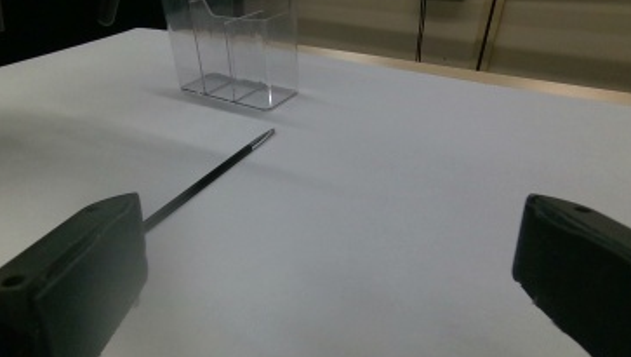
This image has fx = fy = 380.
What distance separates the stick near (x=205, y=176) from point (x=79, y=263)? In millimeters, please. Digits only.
218
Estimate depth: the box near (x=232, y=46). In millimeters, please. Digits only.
344
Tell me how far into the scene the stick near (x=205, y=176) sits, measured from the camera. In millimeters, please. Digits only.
273
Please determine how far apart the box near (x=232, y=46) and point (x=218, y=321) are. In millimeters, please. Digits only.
255
